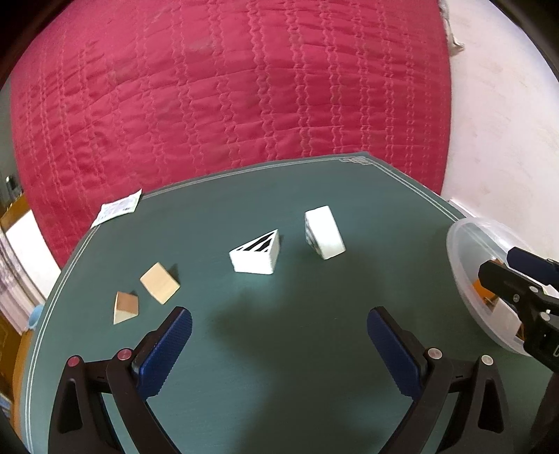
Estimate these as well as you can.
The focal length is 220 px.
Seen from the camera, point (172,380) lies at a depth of 14 centimetres.
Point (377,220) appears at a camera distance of 30 centimetres.
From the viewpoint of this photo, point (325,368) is 15 centimetres away.
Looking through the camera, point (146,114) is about 40 centimetres away.
